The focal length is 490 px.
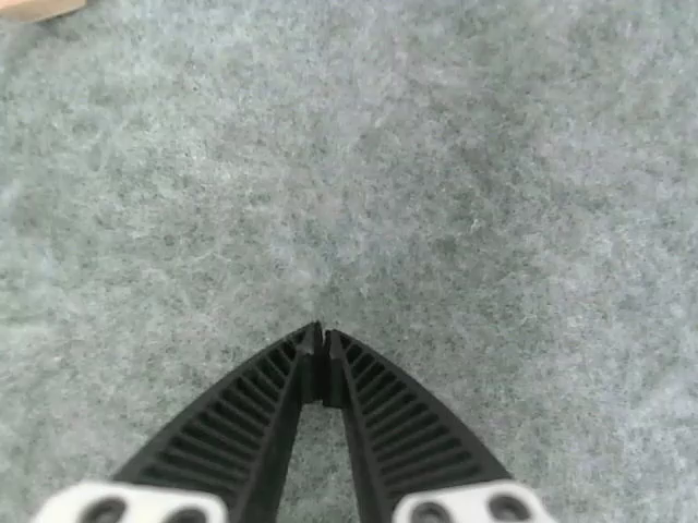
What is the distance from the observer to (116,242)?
13.2 centimetres

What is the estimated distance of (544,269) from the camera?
0.138 m

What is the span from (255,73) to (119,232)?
57 mm

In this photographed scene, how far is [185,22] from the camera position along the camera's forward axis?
140mm

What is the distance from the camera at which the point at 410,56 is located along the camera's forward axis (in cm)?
14.2

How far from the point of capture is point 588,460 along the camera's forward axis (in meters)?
0.132

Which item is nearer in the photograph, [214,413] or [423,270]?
[214,413]

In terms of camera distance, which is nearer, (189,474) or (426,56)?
(189,474)

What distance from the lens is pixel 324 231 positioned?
5.33 inches

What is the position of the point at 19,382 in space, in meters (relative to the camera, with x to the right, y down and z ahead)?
(-0.082, 0.033, 0.126)

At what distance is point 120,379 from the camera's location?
12.8cm

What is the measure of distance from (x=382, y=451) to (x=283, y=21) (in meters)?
0.117

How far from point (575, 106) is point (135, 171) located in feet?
0.409

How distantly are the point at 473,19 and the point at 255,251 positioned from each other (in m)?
0.092

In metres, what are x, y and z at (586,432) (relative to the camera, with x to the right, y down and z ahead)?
(0.065, 0.047, 0.133)

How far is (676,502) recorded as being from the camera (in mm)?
131

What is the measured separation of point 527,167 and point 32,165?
0.135 meters

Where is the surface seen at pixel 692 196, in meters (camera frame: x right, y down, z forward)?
(0.100, -0.017, 0.142)

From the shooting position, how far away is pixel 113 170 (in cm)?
13.4
